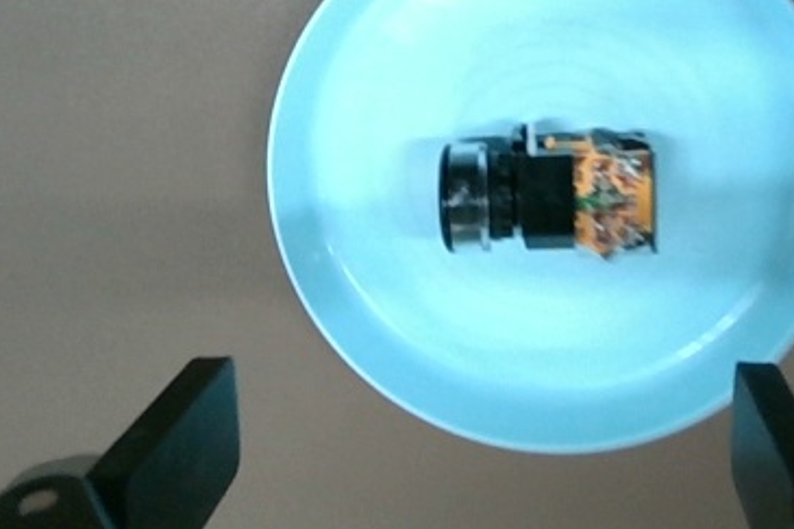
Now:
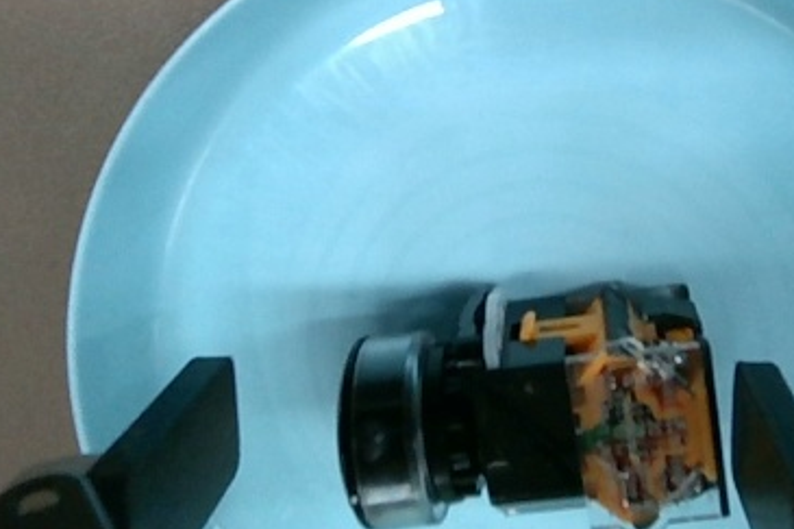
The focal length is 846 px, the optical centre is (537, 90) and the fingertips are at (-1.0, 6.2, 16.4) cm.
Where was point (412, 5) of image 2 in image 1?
out of view
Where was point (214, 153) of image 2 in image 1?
[364, 28]
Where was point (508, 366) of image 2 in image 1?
[540, 155]
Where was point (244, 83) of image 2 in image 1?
out of view
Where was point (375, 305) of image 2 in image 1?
[452, 131]
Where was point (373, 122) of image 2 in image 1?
[463, 18]
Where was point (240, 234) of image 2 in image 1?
[373, 80]
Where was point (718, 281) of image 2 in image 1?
[662, 134]
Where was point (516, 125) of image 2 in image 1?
[550, 27]
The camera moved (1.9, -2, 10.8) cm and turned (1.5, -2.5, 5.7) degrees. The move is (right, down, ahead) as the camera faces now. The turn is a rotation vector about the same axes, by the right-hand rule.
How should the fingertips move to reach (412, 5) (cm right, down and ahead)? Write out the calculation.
In image 1: out of view, so can't triangulate
Depth ~ 15.6 cm
Right of the camera = (x - centre x) * depth / focal length = (412 - 537) * 15.6 / 846 = -2.3 cm
Down from the camera = (y - centre y) * depth / focal length = (5 - 90) * 15.6 / 846 = -1.6 cm
From the fingertips = (right, down, depth) - fingertips = (-2.3, -1.6, 15.6) - (-1.0, 6.2, 16.4) = (-1.3, -7.8, -0.8) cm
Between the fingers? no
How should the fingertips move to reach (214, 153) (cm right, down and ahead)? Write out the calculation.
In image 1: (364, 28)
Lens distortion: small
Without the rotation = (364, 28) rotated by (-1.5, 2.5, -5.7) degrees = (398, 66)
Disparity in x = 398 - 214 = 184 px
Pixels from centre = 398 - 537 = -139 px
Depth = (focal length * move right - pixels from centre * move ahead) / disparity = (846 * 1.9 - (-139) * 10.8) / 184 = (1607.4 - (-1501.2)) / 184 = 3108.6 / 184 = 16.9 cm
Right of the camera = (x - centre x) * depth / focal length = (214 - 537) * 16.9 / 846 = -6.5 cm
Down from the camera = (y - centre y) * depth / focal length = (153 - 90) * 16.9 / 846 = 1.3 cm
From the fingertips = (right, down, depth) - fingertips = (-6.5, 1.3, 16.9) - (-1.0, 6.2, 16.4) = (-5.5, -4.9, 0.5) cm
Between the fingers? no
